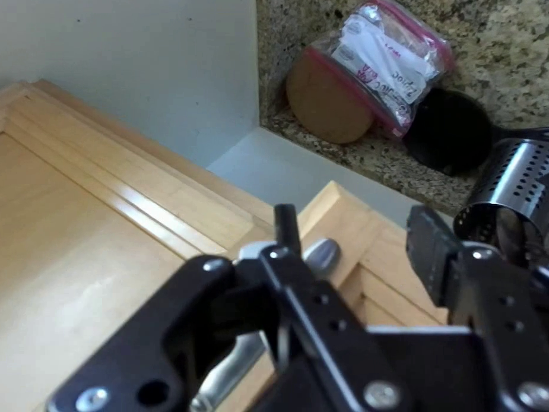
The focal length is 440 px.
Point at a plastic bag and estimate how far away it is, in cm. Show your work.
Pixel: (387, 54)
Endpoints: (348, 17), (425, 94)
Span in the image = √((425 - 348)² + (94 - 17)²) = 109 px
Real span ≈ 16.7 cm
Depth = focal length · real span / span in the image = 440 · 16.7 / 109 = 67.4 cm
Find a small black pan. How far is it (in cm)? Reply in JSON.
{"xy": [451, 138], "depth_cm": 73.6}
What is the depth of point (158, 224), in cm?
31.1
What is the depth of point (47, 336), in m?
0.262
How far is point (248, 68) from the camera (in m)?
0.791
